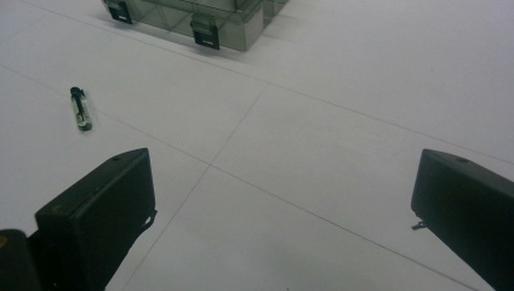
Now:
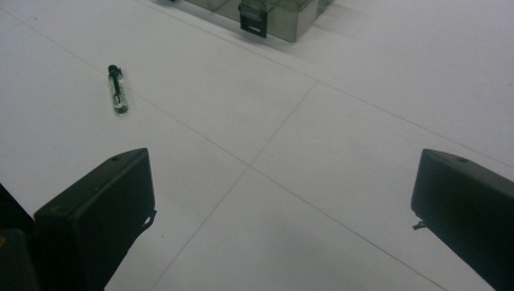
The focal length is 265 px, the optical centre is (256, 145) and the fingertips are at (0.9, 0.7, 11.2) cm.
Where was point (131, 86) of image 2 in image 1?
[93, 104]
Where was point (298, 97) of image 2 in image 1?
[252, 99]
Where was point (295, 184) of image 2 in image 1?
[254, 177]
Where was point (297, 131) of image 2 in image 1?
[253, 129]
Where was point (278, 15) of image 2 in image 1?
[227, 28]
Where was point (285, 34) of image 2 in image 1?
[236, 45]
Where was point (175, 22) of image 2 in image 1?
[133, 42]
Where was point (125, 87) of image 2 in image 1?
[88, 107]
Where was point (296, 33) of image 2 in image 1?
[245, 43]
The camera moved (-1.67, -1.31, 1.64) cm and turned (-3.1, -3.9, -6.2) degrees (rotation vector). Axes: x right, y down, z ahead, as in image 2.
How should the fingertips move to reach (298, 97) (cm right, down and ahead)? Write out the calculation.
In image 1: (252, 99)
Lens distortion: small
Without the rotation = (252, 99) rotated by (3.1, 3.9, 6.2) degrees = (276, 85)
Parallax in x = 276 - 298 = -22 px
Pixels from centre = 276 - 256 = 20 px
Depth = (focal length · move right - pixels from centre · move ahead) / parallax = (265 · (-1.67) - 20 · 1.64) / (-22) = (-442.55 - 32.8) / (-22) = -475.35 / (-22) = 21.6 cm
Right of the camera = (x - centre x) · depth / focal length = (298 - 256) · 21.6 / 265 = 3.4 cm
Down from the camera = (y - centre y) · depth / focal length = (97 - 145) · 21.6 / 265 = -3.9 cm
Offset = (right, down, depth) - fingertips = (3.4, -3.9, 21.6) - (0.9, 0.7, 11.2) = (2.5, -4.6, 10.4) cm
If I closed now, would that point be between the fingertips? no
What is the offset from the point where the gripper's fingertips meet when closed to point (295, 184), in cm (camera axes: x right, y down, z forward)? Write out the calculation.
In image 1: (254, 177)
Lens distortion: small
Without the rotation = (254, 177) rotated by (3.1, 3.9, 6.2) degrees = (269, 163)
Parallax in x = 269 - 295 = -26 px
Pixels from centre = 269 - 256 = 13 px
Depth = (focal length · move right - pixels from centre · move ahead) / parallax = (265 · (-1.67) - 13 · 1.64) / (-26) = (-442.55 - 21.32) / (-26) = -463.87 / (-26) = 17.8 cm
Right of the camera = (x - centre x) · depth / focal length = (295 - 256) · 17.8 / 265 = 2.6 cm
Down from the camera = (y - centre y) · depth / focal length = (184 - 145) · 17.8 / 265 = 2.6 cm
Offset = (right, down, depth) - fingertips = (2.6, 2.6, 17.8) - (0.9, 0.7, 11.2) = (1.7, 1.9, 6.6) cm
If I closed now, would that point be between the fingertips? no
